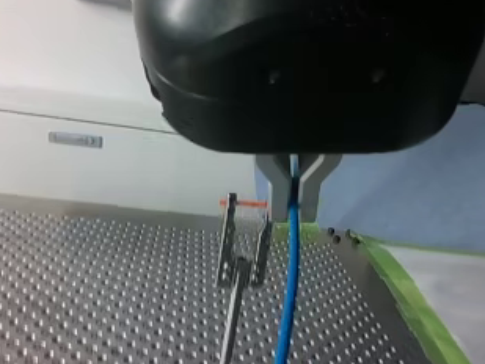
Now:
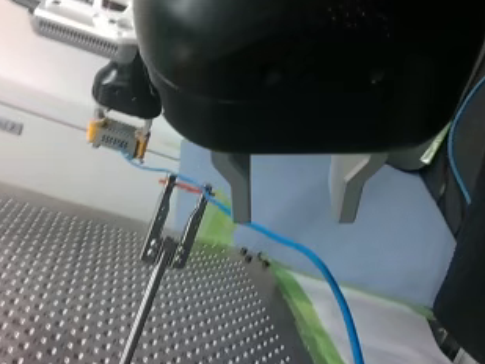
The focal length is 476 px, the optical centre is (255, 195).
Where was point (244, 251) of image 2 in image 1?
[331, 232]
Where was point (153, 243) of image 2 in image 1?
[225, 267]
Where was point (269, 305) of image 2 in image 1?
[364, 289]
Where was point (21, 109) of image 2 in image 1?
[97, 122]
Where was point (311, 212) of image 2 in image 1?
[398, 174]
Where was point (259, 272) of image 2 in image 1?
[350, 252]
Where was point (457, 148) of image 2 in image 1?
out of view
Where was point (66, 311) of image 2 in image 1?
[161, 330]
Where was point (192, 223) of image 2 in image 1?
[262, 238]
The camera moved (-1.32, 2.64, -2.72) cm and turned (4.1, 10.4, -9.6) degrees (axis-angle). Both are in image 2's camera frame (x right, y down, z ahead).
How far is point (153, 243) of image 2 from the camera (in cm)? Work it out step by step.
In image 1: (225, 267)
Lens distortion: small
Corrected for the turn = (225, 267) rotated by (-4.1, -10.4, 9.6) degrees = (120, 291)
Parallax in y = 291 - 243 = 48 px
Pixels from centre = 291 - 195 = 96 px
Depth = (focal length * move down - pixels from centre * move ahead) / parallax = (476 * 2.64 - 96 * (-2.72)) / 48 = (1256.64 - (-261.12)) / 48 = 1517.76 / 48 = 31.6 cm
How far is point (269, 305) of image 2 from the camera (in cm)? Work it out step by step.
In image 1: (364, 289)
Lens distortion: small
Corrected for the turn = (364, 289) rotated by (-4.1, -10.4, 9.6) degrees = (257, 332)
Parallax in y = 332 - 305 = 27 px
Pixels from centre = 332 - 195 = 137 px
Depth = (focal length * move down - pixels from centre * move ahead) / parallax = (476 * 2.64 - 137 * (-2.72)) / 27 = (1256.64 - (-372.64)) / 27 = 1629.28 / 27 = 60.3 cm
